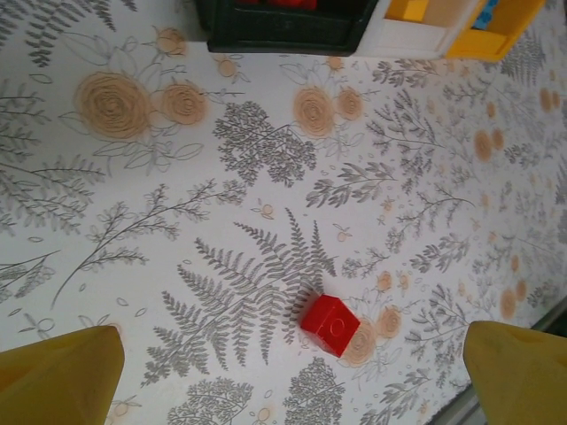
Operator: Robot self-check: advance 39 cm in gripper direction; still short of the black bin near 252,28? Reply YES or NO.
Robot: NO
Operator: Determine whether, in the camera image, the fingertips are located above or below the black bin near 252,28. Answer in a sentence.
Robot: In the camera image, the fingertips are below the black bin near 252,28.
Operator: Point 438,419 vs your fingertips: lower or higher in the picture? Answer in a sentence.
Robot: Point 438,419 is lower in the picture.
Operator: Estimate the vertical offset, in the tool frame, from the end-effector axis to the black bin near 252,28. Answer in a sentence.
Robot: Moving 8.2 cm up aligns it.
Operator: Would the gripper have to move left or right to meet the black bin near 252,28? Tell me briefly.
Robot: Left, no doubt.
